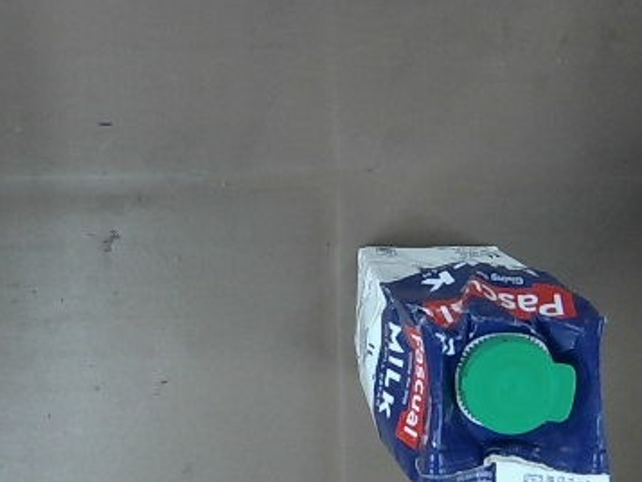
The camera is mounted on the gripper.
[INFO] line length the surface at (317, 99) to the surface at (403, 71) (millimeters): 47
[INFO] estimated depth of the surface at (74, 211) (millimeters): 445
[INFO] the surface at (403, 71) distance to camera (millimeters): 443
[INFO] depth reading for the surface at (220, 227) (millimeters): 448
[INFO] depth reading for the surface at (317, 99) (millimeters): 443
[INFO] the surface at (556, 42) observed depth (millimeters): 444
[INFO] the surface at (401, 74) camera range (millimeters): 443
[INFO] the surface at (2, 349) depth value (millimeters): 452
